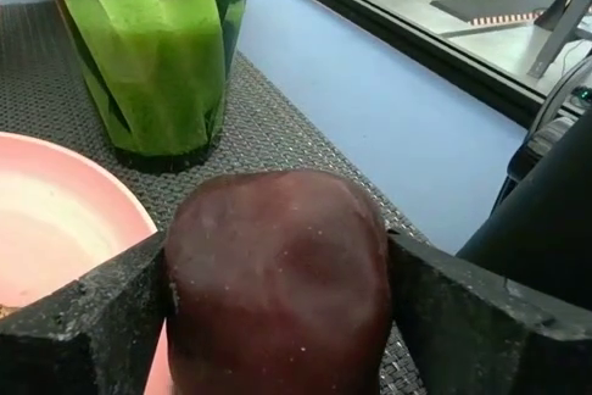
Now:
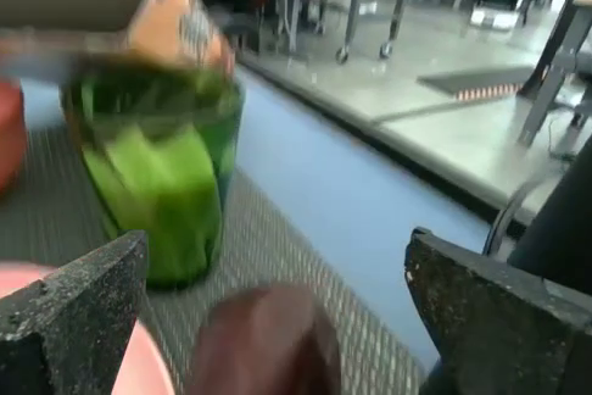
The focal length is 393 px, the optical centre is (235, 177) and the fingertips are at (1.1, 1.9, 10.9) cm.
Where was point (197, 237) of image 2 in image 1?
[198, 104]
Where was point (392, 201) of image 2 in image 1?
[414, 99]
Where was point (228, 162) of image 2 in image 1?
[236, 15]
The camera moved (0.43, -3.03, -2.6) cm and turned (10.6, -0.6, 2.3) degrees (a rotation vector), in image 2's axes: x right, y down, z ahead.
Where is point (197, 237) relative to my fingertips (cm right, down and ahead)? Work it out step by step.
In image 1: (198, 104)
Lens distortion: small
Without the rotation = (198, 104) rotated by (-10.6, 0.6, -2.3) degrees = (201, 179)
Shift in y = 179 - 237 = -58 px
Pixels from centre = 179 - 177 = 2 px
Depth = (focal length * move down - pixels from centre * move ahead) / shift = (393 * (-3.03) - 2 * (-2.6)) / (-58) = (-1190.79 - (-5.2)) / (-58) = -1185.59 / (-58) = 20.4 cm
Right of the camera = (x - centre x) * depth / focal length = (197 - 235) * 20.4 / 393 = -2.0 cm
Down from the camera = (y - centre y) * depth / focal length = (237 - 177) * 20.4 / 393 = 3.1 cm
From the fingertips = (right, down, depth) - fingertips = (-2.0, 3.1, 20.4) - (1.1, 1.9, 10.9) = (-3.1, 1.2, 9.5) cm
If I closed now, would that point be between the fingertips? no
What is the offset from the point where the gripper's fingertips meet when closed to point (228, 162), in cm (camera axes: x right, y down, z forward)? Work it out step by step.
In image 1: (236, 15)
Lens distortion: small
Without the rotation = (236, 15) rotated by (-10.6, 0.6, -2.3) degrees = (235, 95)
Shift in y = 95 - 162 = -67 px
Pixels from centre = 95 - 177 = -82 px
Depth = (focal length * move down - pixels from centre * move ahead) / shift = (393 * (-3.03) - (-82) * (-2.6)) / (-67) = (-1190.79 - 213.2) / (-67) = -1403.99 / (-67) = 21.0 cm
Right of the camera = (x - centre x) * depth / focal length = (228 - 235) * 21.0 / 393 = -0.4 cm
Down from the camera = (y - centre y) * depth / focal length = (162 - 177) * 21.0 / 393 = -0.8 cm
From the fingertips = (right, down, depth) - fingertips = (-0.4, -0.8, 21.0) - (1.1, 1.9, 10.9) = (-1.5, -2.7, 10.1) cm
If I closed now, would that point be between the fingertips? no
